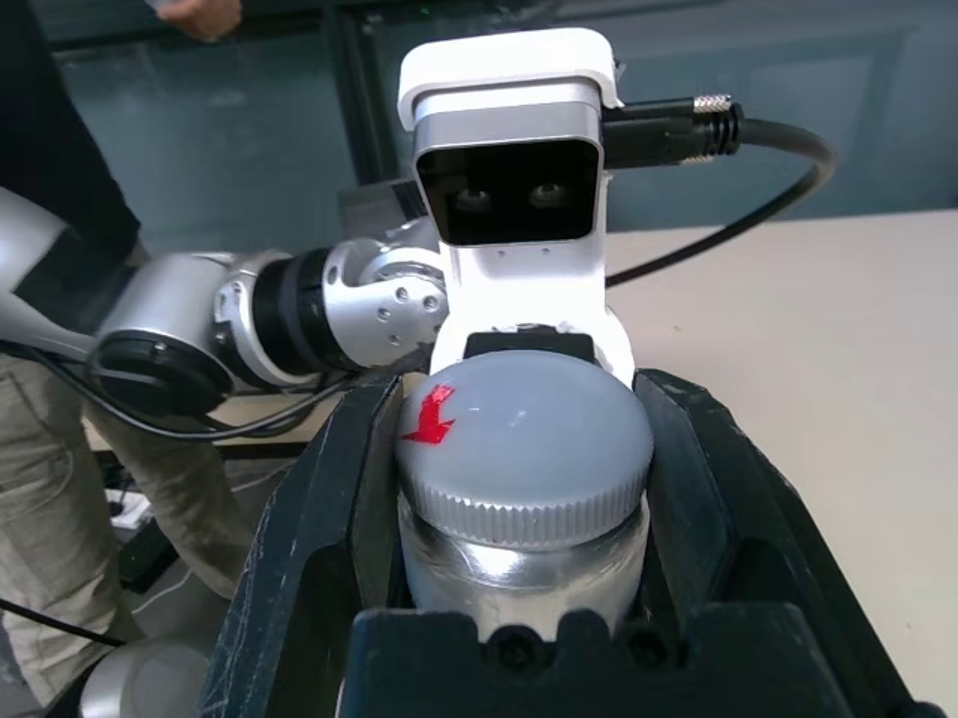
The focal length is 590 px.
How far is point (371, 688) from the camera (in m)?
0.056
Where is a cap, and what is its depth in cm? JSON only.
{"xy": [526, 434], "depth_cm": 11.4}
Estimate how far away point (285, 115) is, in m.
1.002
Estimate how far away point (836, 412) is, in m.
0.400
